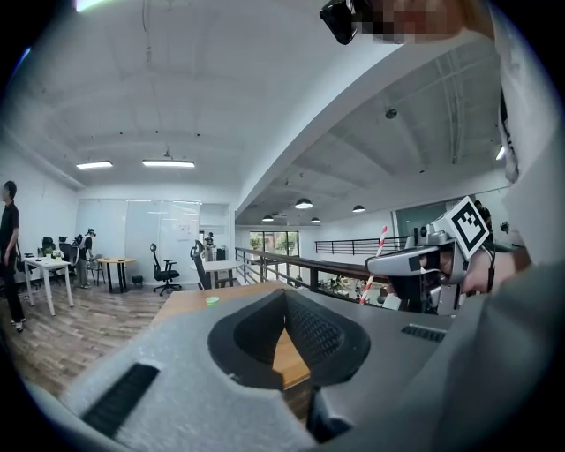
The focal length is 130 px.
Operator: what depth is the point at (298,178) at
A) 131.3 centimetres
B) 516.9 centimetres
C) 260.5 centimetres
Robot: B)
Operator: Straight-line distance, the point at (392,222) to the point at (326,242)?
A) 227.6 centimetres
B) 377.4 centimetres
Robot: B)
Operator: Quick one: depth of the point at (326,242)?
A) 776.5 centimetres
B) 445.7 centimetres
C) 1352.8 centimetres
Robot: A)
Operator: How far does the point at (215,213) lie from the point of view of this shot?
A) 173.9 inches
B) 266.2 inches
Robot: A)
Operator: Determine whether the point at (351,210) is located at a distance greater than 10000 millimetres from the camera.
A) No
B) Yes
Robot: A)
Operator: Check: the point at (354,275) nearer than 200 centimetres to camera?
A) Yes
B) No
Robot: A)
